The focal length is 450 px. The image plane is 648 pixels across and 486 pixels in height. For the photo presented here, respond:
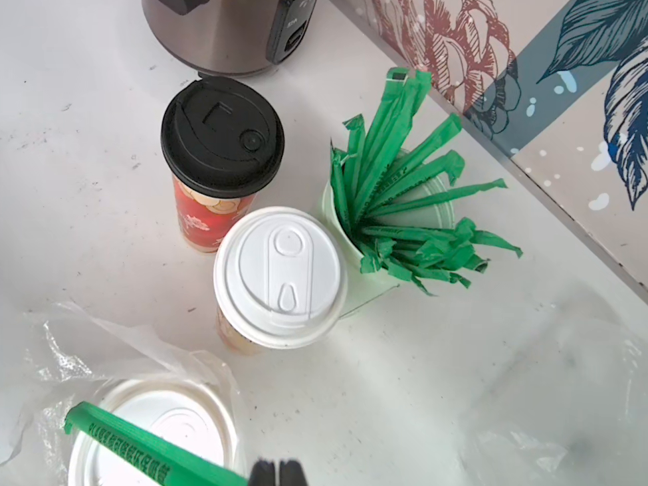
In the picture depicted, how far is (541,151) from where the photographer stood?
2.070ft

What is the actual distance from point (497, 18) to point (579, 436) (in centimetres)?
45.5

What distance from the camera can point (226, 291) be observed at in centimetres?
27.7

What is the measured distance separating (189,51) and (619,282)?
593 mm

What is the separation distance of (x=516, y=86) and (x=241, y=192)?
0.449m

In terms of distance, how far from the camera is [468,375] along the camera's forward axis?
1.668 ft

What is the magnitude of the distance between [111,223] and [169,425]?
0.263 m

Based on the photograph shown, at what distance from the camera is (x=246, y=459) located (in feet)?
1.339

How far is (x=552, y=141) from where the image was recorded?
2.014ft

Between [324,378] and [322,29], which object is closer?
[324,378]

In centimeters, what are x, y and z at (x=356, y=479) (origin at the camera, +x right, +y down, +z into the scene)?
(2.8, 20.8, 43.6)

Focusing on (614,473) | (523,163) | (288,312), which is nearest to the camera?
(288,312)

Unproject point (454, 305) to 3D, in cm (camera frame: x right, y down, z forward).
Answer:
(14.5, 6.5, 53.1)

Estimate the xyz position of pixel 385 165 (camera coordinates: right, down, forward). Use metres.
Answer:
(0.046, -0.057, 0.357)

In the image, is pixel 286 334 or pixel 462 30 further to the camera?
pixel 462 30

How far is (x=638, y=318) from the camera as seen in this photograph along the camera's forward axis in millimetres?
609

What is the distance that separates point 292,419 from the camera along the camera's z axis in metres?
0.433

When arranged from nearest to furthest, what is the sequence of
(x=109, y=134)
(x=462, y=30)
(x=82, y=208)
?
(x=82, y=208), (x=109, y=134), (x=462, y=30)

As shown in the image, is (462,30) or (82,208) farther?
(462,30)

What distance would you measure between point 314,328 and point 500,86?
0.468 m

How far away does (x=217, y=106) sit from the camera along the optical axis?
0.308 meters

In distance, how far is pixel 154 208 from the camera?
45.2cm

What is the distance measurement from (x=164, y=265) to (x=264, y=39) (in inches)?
9.69
